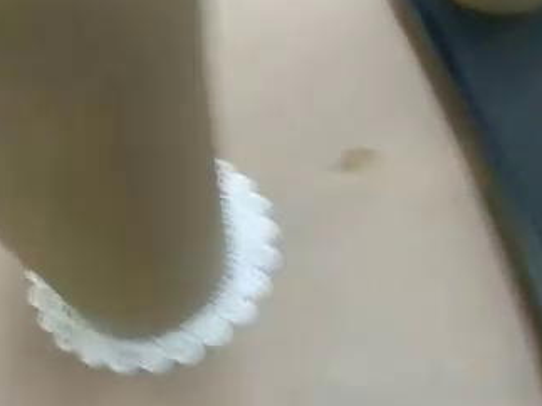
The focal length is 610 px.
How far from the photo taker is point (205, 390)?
0.196 meters

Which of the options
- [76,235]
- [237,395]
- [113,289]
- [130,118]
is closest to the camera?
[130,118]

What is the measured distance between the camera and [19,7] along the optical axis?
83 millimetres

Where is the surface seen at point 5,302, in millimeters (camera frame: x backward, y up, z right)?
(-222, -37, -105)

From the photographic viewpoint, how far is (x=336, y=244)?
8.81 inches

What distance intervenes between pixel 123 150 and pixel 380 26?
0.678 feet

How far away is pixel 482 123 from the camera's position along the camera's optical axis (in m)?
0.244

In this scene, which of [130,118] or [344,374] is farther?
[344,374]

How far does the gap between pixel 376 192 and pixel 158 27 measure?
0.476ft

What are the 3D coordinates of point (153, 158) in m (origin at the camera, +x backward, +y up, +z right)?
(-0.132, 0.010, -0.026)

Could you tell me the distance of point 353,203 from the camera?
0.233 m

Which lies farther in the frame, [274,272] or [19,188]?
[274,272]

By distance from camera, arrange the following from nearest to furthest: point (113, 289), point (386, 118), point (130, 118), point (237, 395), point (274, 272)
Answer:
1. point (130, 118)
2. point (113, 289)
3. point (237, 395)
4. point (274, 272)
5. point (386, 118)

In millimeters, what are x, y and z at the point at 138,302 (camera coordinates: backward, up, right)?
(-181, -30, -41)

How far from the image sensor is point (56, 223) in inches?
5.30

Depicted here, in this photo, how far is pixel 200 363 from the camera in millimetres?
202

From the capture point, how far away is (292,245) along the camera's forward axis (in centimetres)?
22.5

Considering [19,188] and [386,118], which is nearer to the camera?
[19,188]

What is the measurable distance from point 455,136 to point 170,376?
0.151m

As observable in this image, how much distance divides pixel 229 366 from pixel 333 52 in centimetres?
15.9

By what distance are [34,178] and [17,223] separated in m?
0.021

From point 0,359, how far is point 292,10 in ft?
0.711

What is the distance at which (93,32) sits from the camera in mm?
96
